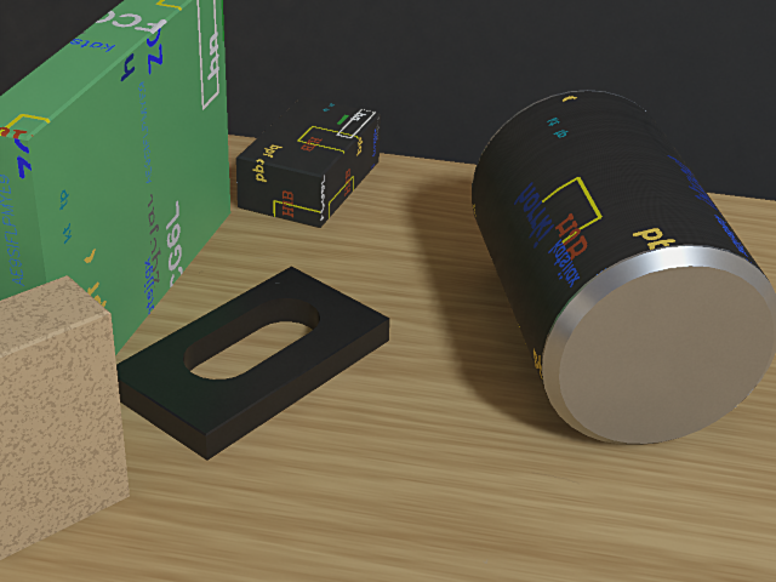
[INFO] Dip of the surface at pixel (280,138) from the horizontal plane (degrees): 0 deg
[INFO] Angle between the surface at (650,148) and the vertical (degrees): 72 deg
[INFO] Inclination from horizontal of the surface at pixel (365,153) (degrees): 90 deg
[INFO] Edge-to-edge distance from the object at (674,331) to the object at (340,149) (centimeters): 6.3 cm
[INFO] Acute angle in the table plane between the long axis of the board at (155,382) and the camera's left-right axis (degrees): 49 deg
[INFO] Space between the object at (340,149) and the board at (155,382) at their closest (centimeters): 4.2 cm
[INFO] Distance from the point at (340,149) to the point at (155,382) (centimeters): 14.4 cm
